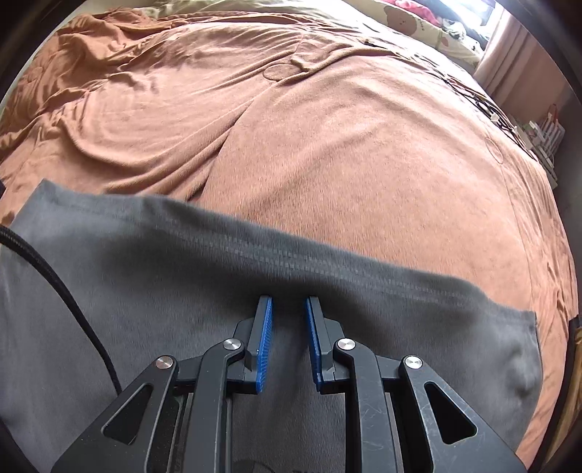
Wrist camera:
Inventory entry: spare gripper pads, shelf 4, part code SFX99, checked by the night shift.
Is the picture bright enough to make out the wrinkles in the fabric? Yes, wrinkles show clearly
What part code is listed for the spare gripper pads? SFX99
For my depth test, please say which of the bed seen at (327, 145) and the spot at (242, 287) is the farther object. The bed seen at (327, 145)
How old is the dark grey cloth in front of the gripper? Can't tell from the photo
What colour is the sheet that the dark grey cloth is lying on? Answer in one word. Orange
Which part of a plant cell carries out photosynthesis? The chloroplast
